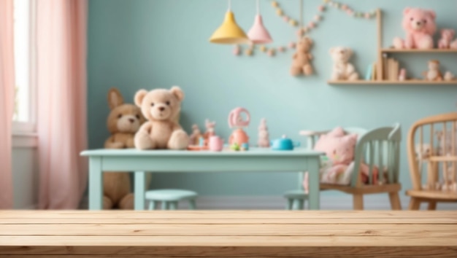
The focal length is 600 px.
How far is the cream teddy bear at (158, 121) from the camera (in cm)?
298.8
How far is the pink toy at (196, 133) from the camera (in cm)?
453.5
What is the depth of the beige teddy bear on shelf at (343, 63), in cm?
464.5
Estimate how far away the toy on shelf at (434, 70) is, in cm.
461.3
